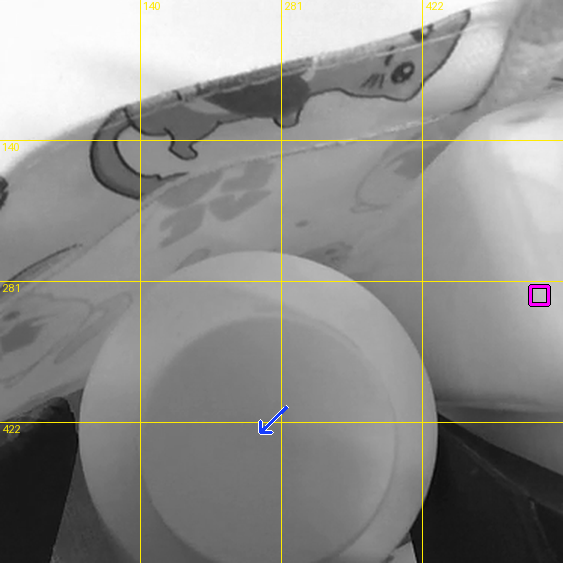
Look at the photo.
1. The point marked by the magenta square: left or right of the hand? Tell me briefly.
right
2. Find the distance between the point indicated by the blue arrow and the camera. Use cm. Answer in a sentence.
Its depth is about 9.0 centimetres.
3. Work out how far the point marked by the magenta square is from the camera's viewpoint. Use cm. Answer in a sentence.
The depth is 8.0 centimetres.
